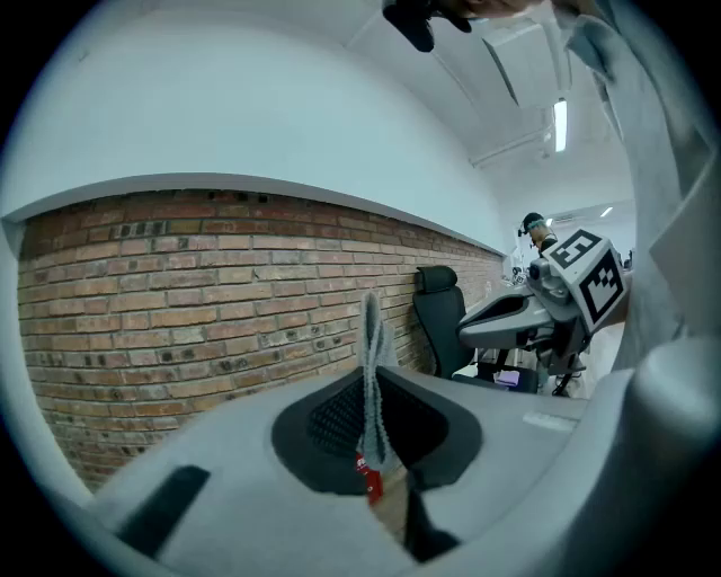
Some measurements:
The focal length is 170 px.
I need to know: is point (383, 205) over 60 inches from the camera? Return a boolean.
false
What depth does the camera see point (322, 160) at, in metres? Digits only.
0.554
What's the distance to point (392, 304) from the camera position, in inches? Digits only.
36.1
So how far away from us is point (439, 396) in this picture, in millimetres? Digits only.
65
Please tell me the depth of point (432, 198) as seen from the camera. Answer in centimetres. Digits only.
103.3
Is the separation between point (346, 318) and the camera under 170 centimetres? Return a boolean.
true
